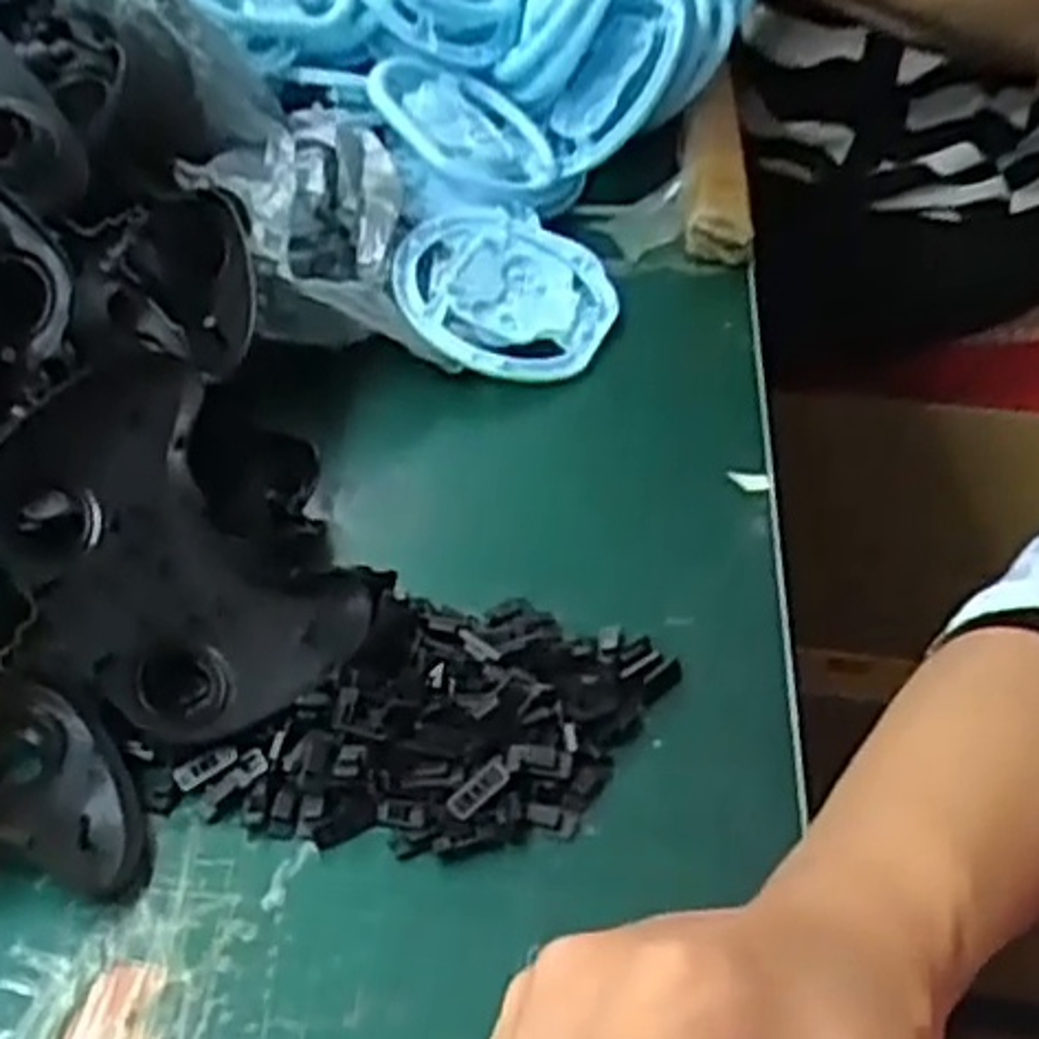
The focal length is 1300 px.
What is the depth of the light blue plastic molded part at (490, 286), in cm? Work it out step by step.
Edges: (390, 292), (618, 293)
True span ≈ 10.3 cm
Span in pixels = sqrt((618 - 390)^2 + (293 - 292)^2) = 228 px
Depth = focal length * true span / span in pixels = 1300 * 10.3 / 228 = 58.7 cm
